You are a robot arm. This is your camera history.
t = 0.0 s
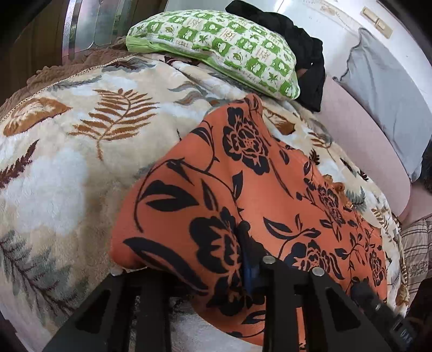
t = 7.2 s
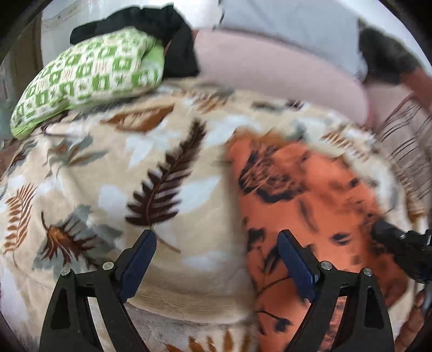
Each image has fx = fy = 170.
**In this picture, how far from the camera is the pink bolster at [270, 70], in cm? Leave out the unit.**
34

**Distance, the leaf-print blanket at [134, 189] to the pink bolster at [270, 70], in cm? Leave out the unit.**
42

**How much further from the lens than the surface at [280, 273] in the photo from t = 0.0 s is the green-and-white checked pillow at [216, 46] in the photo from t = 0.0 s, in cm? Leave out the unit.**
21

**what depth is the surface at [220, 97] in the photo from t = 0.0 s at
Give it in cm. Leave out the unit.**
30

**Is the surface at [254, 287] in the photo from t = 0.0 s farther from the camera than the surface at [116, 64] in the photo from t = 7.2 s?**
no

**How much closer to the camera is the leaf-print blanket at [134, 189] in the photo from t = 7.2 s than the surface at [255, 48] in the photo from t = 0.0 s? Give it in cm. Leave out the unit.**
8

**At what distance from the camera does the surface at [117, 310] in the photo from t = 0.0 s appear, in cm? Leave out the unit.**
4

